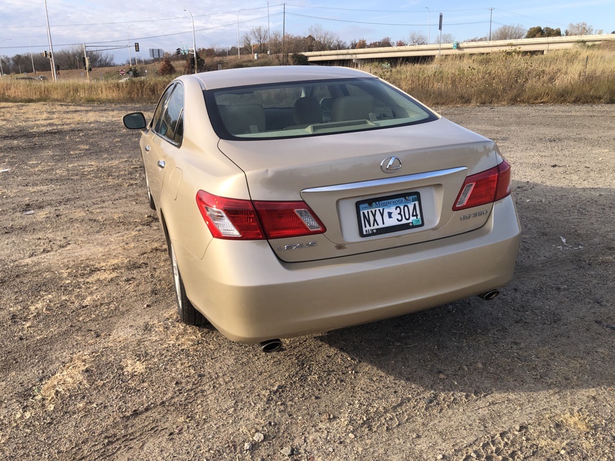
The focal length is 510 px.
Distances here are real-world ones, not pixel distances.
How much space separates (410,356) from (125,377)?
1589mm

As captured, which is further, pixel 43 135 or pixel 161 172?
pixel 43 135

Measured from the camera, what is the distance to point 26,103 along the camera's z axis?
75.3 feet

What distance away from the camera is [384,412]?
2.48 m

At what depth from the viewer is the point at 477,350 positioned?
9.77 feet

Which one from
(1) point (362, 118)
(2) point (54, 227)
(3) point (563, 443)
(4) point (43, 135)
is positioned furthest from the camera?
(4) point (43, 135)

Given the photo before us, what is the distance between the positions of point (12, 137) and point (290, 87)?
11.5m

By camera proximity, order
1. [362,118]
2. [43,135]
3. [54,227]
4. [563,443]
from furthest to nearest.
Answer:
[43,135], [54,227], [362,118], [563,443]

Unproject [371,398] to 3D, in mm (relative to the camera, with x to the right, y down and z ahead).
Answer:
(322, 848, 2586)

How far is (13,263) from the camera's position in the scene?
175 inches

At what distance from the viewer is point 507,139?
10000mm

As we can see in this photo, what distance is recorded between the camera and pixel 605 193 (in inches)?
235

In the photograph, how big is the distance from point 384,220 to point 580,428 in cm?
128

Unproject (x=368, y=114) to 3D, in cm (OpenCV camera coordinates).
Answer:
(38, -73, 323)

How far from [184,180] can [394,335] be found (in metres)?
1.57

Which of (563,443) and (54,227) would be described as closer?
(563,443)

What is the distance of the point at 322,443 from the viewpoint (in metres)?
2.28

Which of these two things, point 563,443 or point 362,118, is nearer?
point 563,443

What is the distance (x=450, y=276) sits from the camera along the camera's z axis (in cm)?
260

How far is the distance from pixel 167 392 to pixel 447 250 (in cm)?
161

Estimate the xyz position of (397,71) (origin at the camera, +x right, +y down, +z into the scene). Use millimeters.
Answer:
(3639, -6463, 20812)

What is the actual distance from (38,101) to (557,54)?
1022 inches

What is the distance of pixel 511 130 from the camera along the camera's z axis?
1112 centimetres
